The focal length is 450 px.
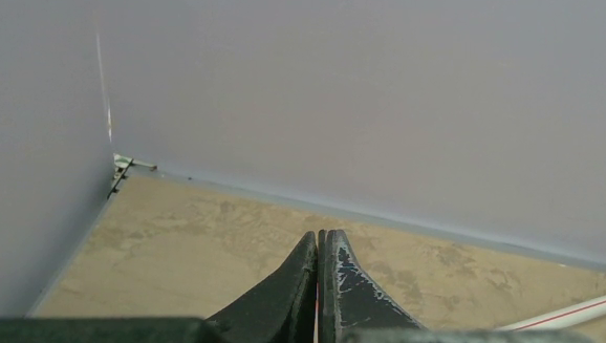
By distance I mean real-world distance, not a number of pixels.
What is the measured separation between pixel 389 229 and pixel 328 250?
0.584 metres

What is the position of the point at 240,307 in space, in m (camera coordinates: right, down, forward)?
(-0.011, 0.025, 0.085)

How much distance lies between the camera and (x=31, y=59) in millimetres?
467

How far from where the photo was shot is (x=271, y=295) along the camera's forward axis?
9.0cm

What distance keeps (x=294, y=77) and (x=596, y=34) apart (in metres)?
0.355

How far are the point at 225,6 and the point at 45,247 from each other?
1.167 ft

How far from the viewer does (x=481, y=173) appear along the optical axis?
624 mm

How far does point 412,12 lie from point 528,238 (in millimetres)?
428

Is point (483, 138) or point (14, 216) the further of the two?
point (483, 138)

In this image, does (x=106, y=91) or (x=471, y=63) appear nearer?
(x=471, y=63)

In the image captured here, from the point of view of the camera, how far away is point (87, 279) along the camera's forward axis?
0.555 metres

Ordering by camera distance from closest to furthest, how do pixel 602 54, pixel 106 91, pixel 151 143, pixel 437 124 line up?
pixel 602 54 < pixel 437 124 < pixel 106 91 < pixel 151 143

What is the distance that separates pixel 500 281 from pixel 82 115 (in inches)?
24.27

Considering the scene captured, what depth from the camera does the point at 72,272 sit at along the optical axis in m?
0.559

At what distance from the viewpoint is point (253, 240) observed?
63.3 cm

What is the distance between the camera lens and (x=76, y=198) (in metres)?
0.618

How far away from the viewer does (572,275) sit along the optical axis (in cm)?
67.2

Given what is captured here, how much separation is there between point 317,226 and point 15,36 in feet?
1.380

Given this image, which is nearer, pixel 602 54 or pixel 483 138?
pixel 602 54

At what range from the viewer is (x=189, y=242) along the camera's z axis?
0.615 metres

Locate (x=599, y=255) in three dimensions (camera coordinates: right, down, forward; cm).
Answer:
(48.8, 13.9, 69.3)

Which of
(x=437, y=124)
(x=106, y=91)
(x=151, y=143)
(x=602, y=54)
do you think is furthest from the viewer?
(x=151, y=143)

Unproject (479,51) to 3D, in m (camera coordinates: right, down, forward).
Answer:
(0.207, -0.140, 0.507)
